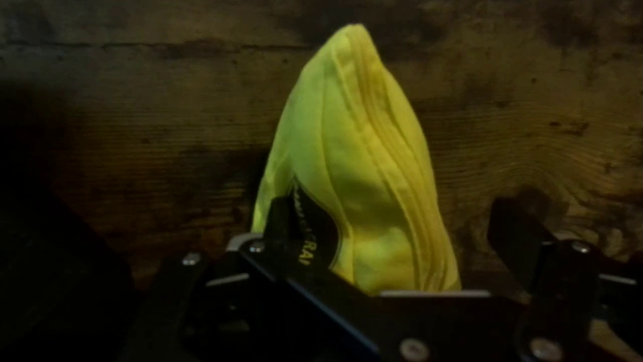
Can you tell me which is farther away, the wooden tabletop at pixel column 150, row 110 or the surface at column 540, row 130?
The surface at column 540, row 130.
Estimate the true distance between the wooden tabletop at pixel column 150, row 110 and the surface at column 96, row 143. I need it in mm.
29mm.
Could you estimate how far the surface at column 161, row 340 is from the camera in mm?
76mm.
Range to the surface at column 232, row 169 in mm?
176mm.
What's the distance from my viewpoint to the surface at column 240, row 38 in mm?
162mm.
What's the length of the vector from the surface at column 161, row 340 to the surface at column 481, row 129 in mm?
170mm.
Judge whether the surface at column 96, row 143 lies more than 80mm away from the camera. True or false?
True.
